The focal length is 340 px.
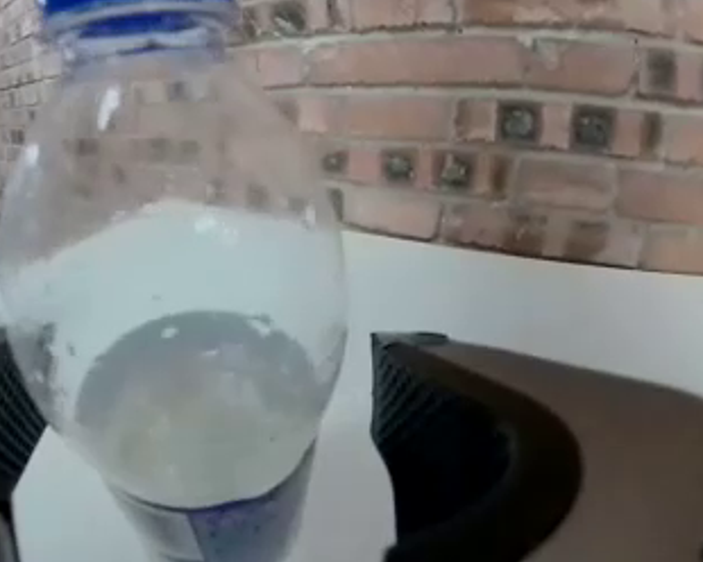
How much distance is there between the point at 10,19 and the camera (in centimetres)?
38.2

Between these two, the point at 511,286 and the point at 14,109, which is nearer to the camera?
the point at 511,286

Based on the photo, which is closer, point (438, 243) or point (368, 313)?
point (368, 313)

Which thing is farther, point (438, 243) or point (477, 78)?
point (438, 243)

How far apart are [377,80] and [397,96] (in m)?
0.029

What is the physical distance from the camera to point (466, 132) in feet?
1.184

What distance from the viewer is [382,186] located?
417 millimetres

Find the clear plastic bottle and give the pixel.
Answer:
(173, 343)

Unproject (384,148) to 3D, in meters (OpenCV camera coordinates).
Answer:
(0.044, -0.149, 0.391)

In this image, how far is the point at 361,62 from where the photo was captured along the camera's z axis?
340mm

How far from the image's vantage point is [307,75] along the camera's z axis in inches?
14.13

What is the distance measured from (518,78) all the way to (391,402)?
0.358 meters

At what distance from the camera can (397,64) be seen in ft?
1.097

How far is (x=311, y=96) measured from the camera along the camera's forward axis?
37.2 centimetres

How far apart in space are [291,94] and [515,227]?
306mm

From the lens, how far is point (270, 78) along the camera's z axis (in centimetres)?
36.9

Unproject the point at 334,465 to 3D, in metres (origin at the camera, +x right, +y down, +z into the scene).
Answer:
(-0.005, 0.123, 0.237)

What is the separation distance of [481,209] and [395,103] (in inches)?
6.05
